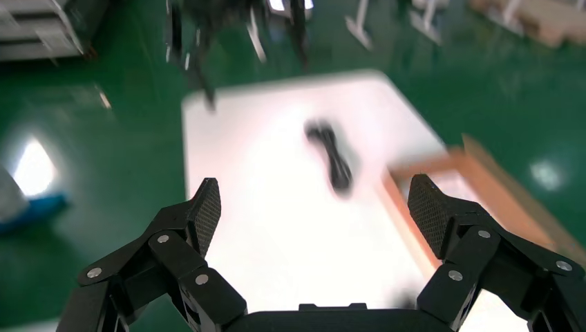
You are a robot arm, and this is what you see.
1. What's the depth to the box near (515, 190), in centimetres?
57.6 cm.
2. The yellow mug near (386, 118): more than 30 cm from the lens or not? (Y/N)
No yellow mug in this image.
